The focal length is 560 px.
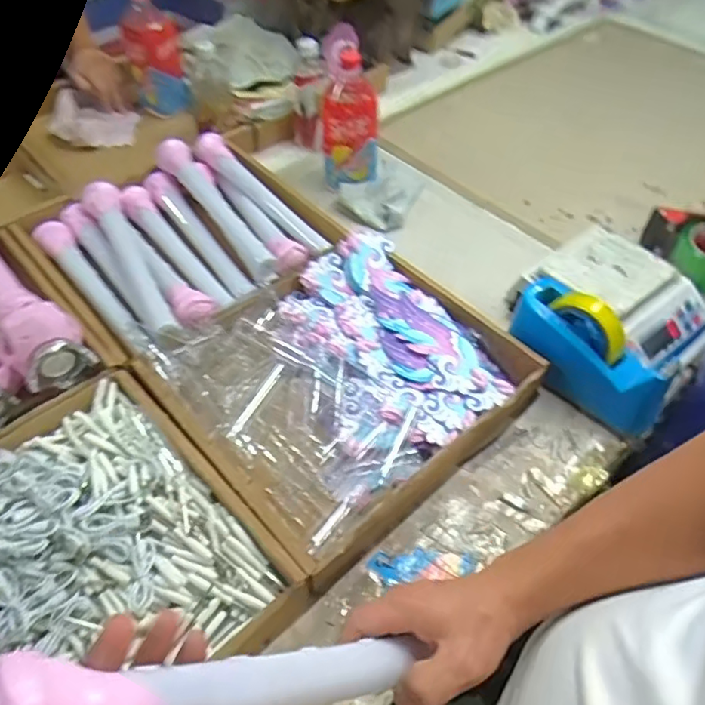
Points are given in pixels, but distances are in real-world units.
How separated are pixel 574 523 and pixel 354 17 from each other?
106.8cm

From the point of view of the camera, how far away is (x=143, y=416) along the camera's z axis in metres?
0.626

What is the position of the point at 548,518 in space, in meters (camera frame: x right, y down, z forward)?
(0.214, 0.181, 0.614)

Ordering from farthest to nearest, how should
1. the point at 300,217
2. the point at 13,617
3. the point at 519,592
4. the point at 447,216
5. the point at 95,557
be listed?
the point at 447,216 > the point at 300,217 > the point at 95,557 > the point at 13,617 > the point at 519,592

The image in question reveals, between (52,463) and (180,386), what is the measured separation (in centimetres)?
15.7

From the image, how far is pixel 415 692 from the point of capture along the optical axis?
0.334 m

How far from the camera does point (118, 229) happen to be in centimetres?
81.1

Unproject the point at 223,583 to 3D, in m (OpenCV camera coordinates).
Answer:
(-0.126, 0.225, 0.547)

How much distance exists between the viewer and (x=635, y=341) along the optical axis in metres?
0.713

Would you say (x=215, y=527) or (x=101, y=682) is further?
(x=215, y=527)

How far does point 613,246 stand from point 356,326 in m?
0.374

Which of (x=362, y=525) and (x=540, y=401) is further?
(x=540, y=401)

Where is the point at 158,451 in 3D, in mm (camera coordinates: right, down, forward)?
(-209, 106, 608)

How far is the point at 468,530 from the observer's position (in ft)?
2.001

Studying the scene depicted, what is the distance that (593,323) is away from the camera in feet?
2.149

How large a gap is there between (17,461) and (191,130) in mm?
697

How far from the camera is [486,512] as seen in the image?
0.621m

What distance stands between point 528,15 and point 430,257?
0.908 metres

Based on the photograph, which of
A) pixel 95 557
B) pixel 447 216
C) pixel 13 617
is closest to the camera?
pixel 13 617

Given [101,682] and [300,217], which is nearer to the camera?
[101,682]

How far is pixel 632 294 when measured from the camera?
2.486 feet

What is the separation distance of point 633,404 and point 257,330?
0.452 meters

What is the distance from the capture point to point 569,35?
57.24 inches
